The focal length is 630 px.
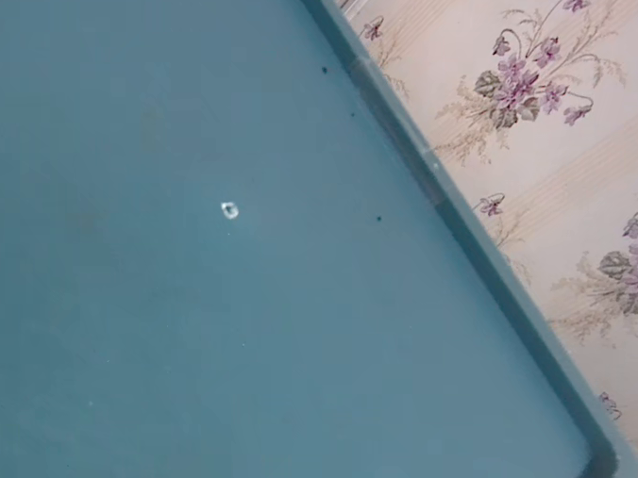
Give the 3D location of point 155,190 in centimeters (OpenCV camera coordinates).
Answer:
(-3.5, -1.0, 13.6)

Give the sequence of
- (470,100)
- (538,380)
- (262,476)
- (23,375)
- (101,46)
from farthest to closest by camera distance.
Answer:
(470,100), (538,380), (101,46), (262,476), (23,375)

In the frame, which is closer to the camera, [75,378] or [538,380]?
[75,378]

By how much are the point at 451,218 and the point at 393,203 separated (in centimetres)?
2.3

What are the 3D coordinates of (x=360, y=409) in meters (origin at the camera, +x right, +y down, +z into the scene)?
(0.008, 0.036, 0.148)

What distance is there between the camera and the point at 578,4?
29.82 inches

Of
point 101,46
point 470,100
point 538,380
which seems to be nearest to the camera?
point 101,46

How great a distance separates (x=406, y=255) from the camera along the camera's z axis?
0.193 meters

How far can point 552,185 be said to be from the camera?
2.541 feet

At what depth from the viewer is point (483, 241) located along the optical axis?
0.722ft

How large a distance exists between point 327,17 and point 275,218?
0.086 metres

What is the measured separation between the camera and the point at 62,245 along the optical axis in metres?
0.111

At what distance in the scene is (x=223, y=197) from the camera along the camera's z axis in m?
0.151

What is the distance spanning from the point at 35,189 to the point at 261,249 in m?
0.056

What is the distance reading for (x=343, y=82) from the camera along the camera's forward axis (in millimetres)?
215

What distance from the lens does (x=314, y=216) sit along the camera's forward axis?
0.566ft

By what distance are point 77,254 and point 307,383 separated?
56mm

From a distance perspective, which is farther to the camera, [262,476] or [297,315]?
[297,315]

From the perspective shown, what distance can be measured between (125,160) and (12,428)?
6.4cm

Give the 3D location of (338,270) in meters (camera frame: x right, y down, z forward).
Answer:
(0.003, 0.008, 0.168)

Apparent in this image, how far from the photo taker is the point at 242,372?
0.128 m

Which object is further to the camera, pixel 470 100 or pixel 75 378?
pixel 470 100

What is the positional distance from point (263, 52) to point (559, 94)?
24.63 inches
